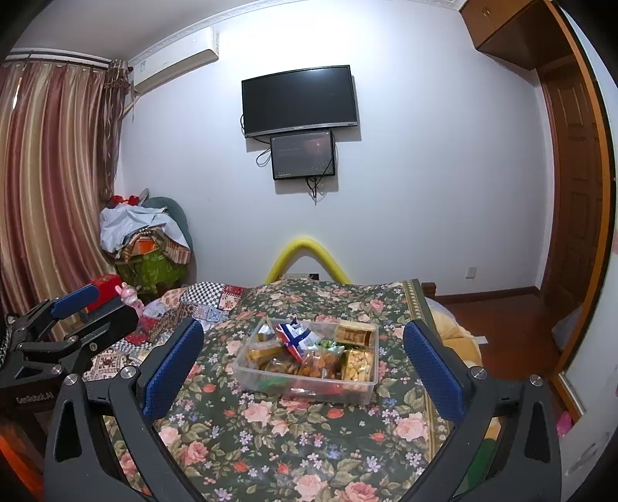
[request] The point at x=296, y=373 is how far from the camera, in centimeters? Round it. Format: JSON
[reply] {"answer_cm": 39}
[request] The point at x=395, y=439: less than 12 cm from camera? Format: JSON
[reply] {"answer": false}
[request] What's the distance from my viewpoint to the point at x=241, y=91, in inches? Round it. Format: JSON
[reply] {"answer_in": 53}
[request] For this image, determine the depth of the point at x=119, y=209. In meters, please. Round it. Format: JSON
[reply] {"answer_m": 1.43}
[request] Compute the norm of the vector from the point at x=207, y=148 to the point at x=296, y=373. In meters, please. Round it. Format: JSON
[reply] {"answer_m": 1.65}
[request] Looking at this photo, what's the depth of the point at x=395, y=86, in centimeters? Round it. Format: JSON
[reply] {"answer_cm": 118}
